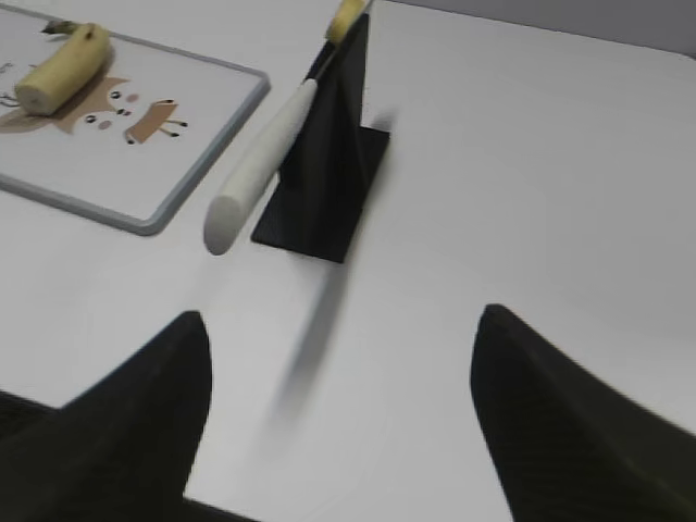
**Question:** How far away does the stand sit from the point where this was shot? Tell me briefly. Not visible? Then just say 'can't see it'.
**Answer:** Along the camera's viewing axis, the stand is 0.415 m out.

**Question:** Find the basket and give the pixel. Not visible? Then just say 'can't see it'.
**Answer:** can't see it

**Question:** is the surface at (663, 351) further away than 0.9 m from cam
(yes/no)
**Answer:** no

